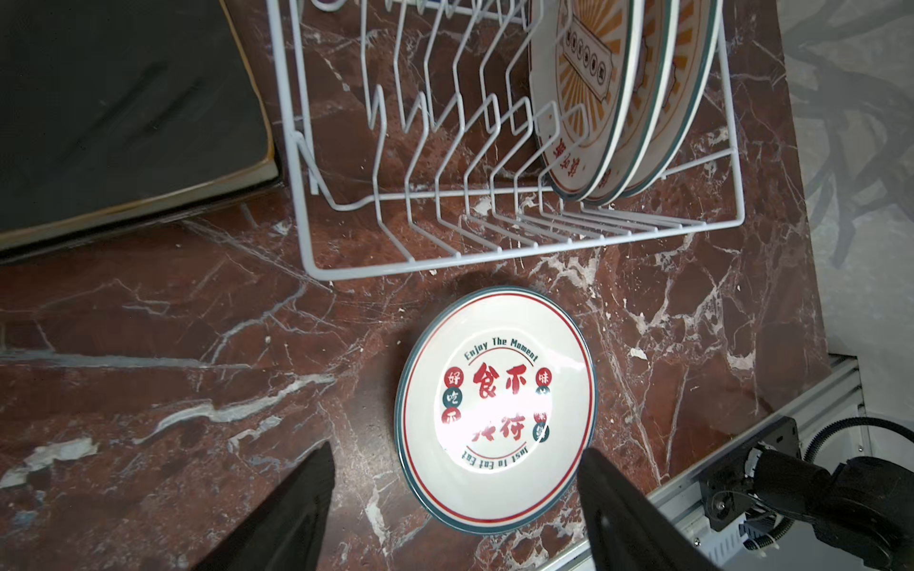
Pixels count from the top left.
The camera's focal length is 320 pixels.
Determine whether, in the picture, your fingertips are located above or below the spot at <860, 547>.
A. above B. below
A. above
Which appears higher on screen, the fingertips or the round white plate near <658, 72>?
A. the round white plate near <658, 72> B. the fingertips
A. the round white plate near <658, 72>
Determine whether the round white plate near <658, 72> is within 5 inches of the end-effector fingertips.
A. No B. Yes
A. No
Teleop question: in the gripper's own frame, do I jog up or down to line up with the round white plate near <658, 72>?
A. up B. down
A. up
